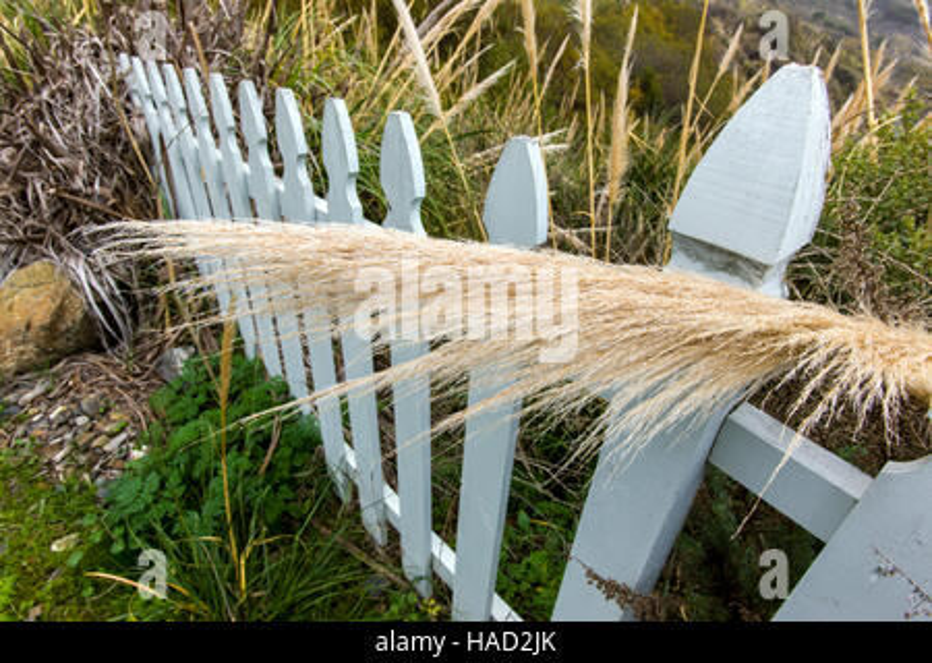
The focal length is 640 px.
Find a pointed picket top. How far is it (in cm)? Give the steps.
Pixel: (763, 173)
Edges: (723, 247), (817, 69)
Span in the image = √((817 − 723)² + (247 − 69)²) = 201 px
True span ≈ 15.1 cm
Depth = focal length × true span ÷ span in the image = 640 × 15.1 ÷ 201 = 48.1 cm
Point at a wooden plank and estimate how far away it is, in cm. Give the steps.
Pixel: (732, 262)
Edges: (591, 618), (806, 71)
Span in the image = √((806 − 591)² + (618 − 71)²) = 588 px
True span ≈ 46.5 cm
Depth = focal length × true span ÷ span in the image = 640 × 46.5 ÷ 588 = 50.6 cm
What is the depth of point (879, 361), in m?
0.397
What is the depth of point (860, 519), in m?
0.470
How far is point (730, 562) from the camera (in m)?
0.710
